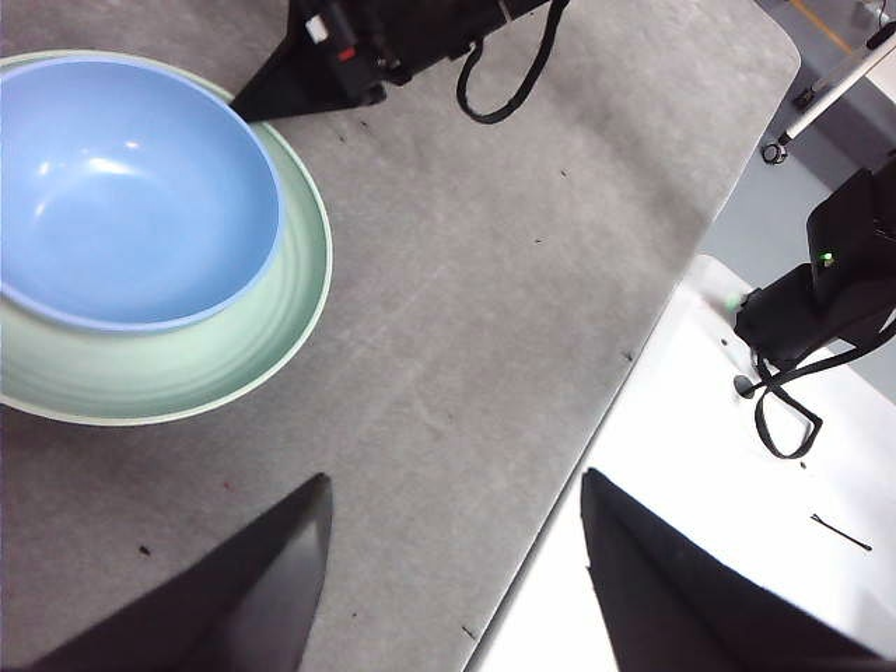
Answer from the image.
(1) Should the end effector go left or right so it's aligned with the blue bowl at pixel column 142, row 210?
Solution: left
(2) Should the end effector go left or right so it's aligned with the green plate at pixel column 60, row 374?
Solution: left
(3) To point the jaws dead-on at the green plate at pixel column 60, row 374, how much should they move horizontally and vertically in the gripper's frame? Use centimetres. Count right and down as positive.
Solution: -17, 4
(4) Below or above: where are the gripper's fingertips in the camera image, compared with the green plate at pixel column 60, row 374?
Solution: below
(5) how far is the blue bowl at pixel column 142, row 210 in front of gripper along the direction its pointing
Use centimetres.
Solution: 21
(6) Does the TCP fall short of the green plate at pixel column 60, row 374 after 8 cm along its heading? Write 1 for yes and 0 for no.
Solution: 1
